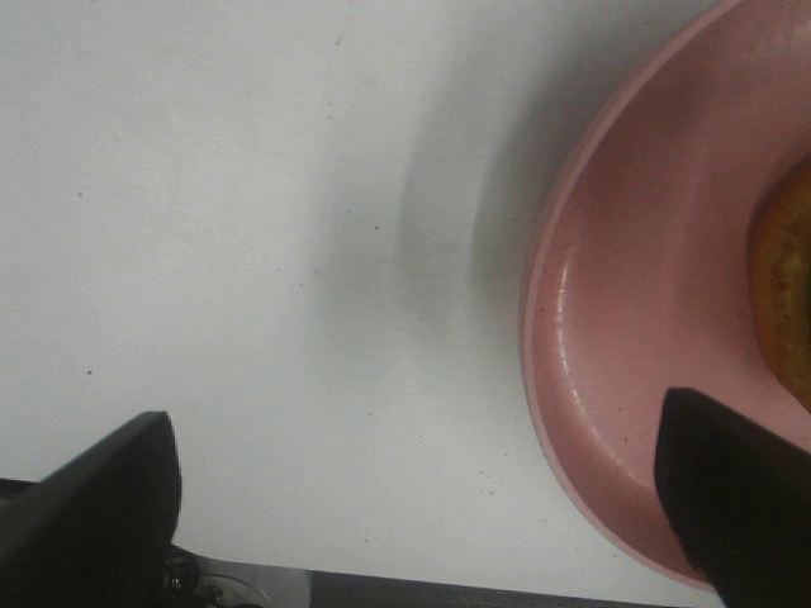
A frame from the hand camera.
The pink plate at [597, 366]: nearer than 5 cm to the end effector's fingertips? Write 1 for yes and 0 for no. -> 0
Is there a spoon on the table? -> No, there is no spoon in view.
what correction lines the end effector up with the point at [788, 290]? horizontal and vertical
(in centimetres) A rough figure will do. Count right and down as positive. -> 11, 0
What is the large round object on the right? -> It is a pink dish with a raised rim.
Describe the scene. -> A pink round dish sits on a white surface with small dark specks, and a rounded orange-yellow item in it is cut off by the right edge of the photo. Two dark gripper fingers show at the lower left and lower right. The near edge of the white surface runs along the bottom, with a darker area beyond it.
